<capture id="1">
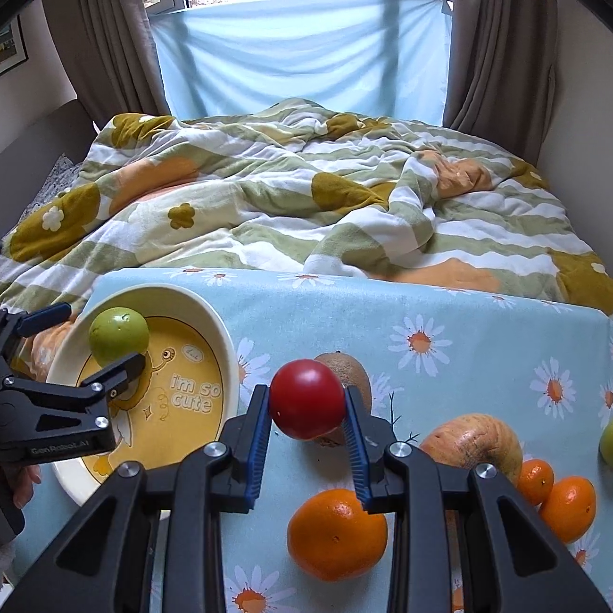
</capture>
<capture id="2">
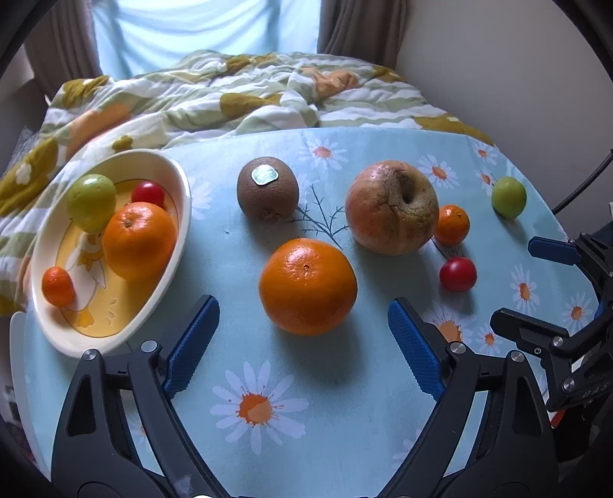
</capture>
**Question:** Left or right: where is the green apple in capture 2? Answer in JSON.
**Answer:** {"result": "right"}

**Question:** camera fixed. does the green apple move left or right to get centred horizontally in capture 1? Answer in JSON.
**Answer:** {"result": "right"}

